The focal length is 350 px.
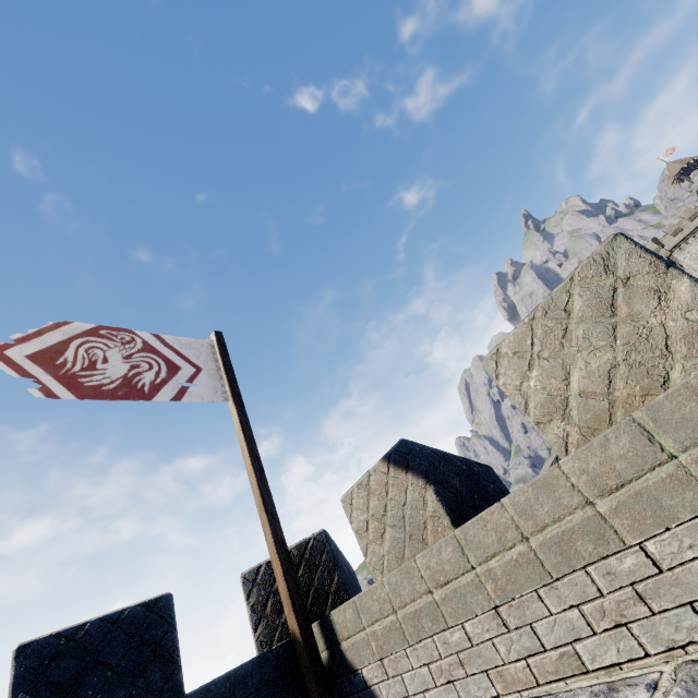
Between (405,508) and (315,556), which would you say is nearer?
(405,508)

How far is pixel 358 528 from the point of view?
402cm

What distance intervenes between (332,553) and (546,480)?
361 centimetres

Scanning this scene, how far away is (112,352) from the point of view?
5.02 metres

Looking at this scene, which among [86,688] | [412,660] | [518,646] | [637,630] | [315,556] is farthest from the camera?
[315,556]

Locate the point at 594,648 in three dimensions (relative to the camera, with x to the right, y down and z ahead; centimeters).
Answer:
(147, 179, 209)

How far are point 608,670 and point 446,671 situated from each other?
4.14ft

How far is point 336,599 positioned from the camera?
15.1 feet

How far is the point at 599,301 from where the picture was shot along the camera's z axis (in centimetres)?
243

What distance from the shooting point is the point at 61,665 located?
3295mm

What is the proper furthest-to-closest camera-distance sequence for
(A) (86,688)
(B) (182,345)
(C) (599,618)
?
(B) (182,345) > (A) (86,688) > (C) (599,618)

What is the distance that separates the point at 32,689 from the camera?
3113 millimetres

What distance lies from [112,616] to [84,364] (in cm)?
297

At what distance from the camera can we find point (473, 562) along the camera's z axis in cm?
268

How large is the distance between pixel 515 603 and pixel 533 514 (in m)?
0.66

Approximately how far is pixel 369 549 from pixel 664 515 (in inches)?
111

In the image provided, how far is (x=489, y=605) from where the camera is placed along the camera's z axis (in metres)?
2.56

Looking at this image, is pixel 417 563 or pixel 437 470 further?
pixel 437 470

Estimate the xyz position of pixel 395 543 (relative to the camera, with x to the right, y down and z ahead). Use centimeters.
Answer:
(48, 201, 361)

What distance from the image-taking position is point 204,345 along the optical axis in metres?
6.19

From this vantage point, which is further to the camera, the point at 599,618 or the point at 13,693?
the point at 13,693

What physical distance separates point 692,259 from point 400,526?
6850cm

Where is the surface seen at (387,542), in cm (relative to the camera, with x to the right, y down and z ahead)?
(41, 204, 368)
